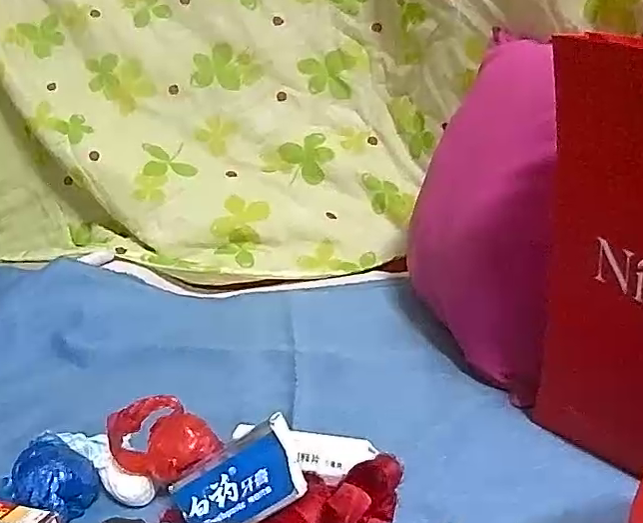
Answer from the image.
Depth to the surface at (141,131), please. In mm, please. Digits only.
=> 1059
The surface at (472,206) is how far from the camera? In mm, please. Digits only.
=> 610
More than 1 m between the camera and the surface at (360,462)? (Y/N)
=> N
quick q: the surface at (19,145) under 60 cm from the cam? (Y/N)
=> N
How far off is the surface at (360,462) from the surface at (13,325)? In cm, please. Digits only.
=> 55.1
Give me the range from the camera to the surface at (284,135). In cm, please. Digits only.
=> 108.1
